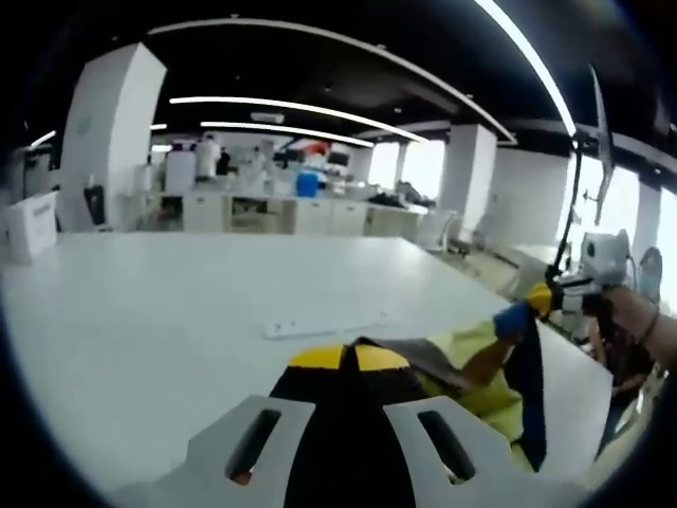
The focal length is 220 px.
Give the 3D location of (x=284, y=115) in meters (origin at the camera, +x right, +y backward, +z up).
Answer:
(-1.692, -5.116, 3.599)

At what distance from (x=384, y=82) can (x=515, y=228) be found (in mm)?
3608

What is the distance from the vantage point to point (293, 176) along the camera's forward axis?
2.188 m

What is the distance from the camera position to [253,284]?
510mm

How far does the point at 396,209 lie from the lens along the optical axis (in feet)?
8.604

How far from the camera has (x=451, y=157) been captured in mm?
3968

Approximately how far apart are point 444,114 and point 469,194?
167.2cm

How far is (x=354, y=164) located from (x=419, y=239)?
4.246m

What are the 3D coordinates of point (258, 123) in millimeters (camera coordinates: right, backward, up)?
(-2456, -5200, 3516)

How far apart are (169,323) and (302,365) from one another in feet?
1.267

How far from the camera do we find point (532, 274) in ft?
4.845

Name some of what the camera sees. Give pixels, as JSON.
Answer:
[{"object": "garment", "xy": [481, 369]}]

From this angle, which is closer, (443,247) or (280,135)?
(443,247)

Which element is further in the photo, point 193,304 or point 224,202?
point 224,202

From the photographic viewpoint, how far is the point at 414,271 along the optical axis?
758 mm

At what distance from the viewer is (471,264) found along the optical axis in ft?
10.714

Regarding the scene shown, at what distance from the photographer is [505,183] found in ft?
12.080

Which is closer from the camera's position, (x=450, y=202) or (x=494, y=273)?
(x=494, y=273)
